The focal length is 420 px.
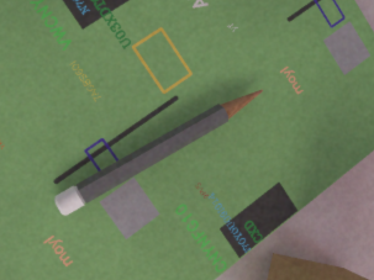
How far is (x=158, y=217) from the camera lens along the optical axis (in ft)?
0.598

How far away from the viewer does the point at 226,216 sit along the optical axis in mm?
191

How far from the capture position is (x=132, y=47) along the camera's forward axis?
0.180m

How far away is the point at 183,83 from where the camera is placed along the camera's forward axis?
7.30 inches

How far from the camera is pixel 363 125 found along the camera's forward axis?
0.209 meters

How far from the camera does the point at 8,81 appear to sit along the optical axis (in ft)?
0.545

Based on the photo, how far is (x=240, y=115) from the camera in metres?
0.193
